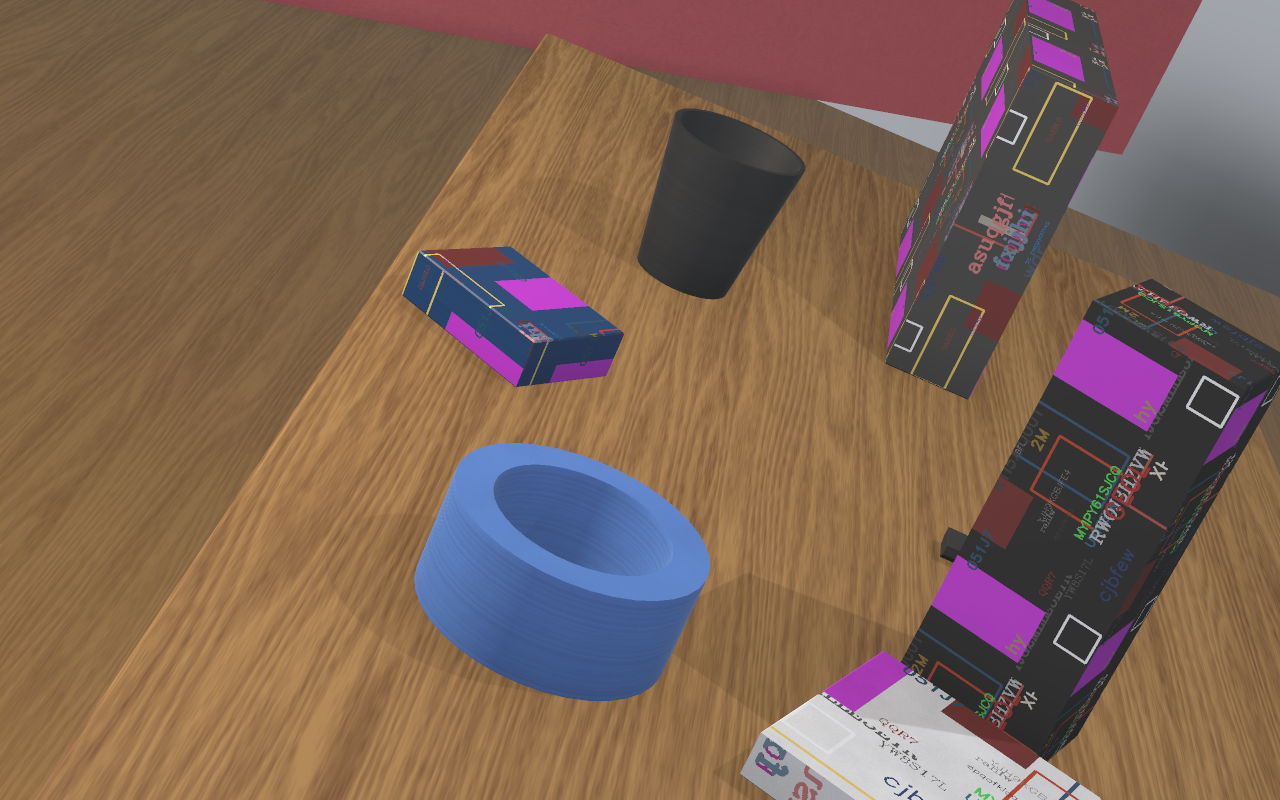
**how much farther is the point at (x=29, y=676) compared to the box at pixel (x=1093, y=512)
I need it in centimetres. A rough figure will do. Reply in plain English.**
Roughly 137 cm farther from the camera.

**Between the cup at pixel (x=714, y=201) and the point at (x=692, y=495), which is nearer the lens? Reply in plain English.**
Should be the point at (x=692, y=495).

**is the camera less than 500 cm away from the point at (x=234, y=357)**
yes

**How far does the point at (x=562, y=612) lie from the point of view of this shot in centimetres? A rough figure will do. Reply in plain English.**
Somewhere near 79 cm.

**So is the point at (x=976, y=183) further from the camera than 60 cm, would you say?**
yes

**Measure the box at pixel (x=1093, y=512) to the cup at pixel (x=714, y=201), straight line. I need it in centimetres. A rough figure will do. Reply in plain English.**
Roughly 41 cm in a straight line.

